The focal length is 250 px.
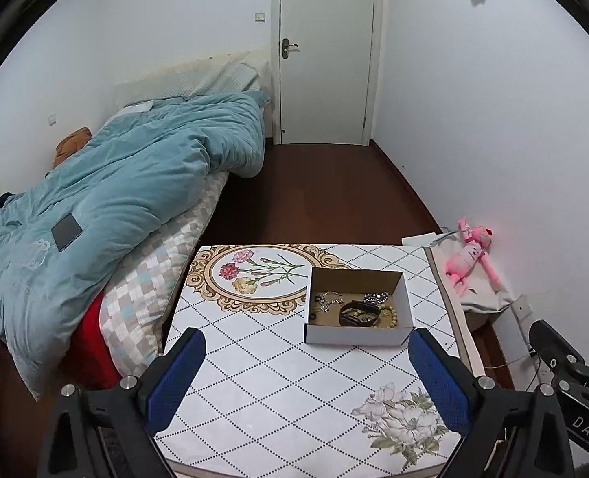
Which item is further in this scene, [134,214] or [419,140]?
[419,140]

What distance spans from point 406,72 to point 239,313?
5.874 feet

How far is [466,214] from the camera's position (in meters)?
0.952

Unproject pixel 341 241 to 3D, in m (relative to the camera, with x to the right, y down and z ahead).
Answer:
(0.240, 0.012, 1.261)

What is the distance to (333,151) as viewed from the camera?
2.164m

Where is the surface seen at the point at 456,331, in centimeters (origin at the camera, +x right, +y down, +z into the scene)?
(32.4, 18.1, 39.8)

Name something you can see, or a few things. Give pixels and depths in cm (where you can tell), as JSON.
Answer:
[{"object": "closed door", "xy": [326, 62], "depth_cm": 175.2}, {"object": "patterned table", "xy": [271, 383], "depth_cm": 34.9}, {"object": "beaded bracelet", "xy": [390, 317]}, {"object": "teal duvet", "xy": [112, 192], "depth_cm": 47.8}, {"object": "black band", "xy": [358, 313]}, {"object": "open white cardboard box", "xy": [358, 335], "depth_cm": 36.8}]

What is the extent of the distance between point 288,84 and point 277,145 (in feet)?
2.003

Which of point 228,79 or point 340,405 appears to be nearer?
point 340,405

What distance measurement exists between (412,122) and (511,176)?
3.043 feet

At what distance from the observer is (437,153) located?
1.151 m

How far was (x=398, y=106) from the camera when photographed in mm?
1560

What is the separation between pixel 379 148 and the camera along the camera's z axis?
2.085m

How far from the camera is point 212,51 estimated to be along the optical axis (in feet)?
5.167

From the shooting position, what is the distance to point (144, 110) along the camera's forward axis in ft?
5.151

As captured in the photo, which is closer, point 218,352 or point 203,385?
point 203,385

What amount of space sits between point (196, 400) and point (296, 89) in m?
2.256

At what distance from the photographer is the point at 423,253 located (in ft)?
1.848
